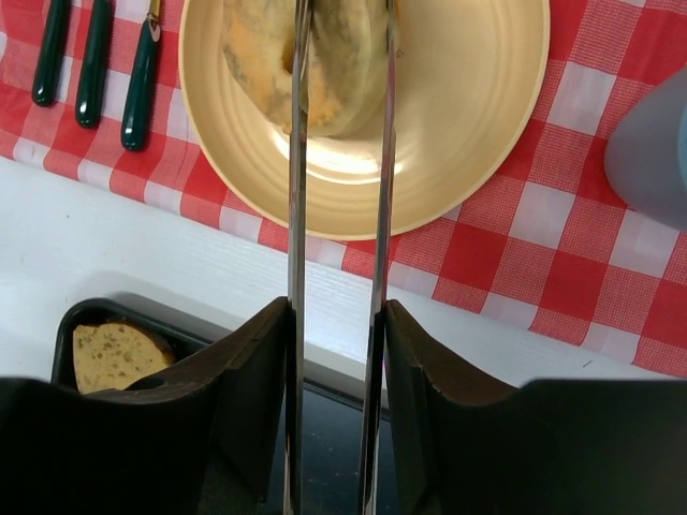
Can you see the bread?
yes
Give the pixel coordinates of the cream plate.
(472, 107)
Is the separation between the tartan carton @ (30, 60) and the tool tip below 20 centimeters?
not in view
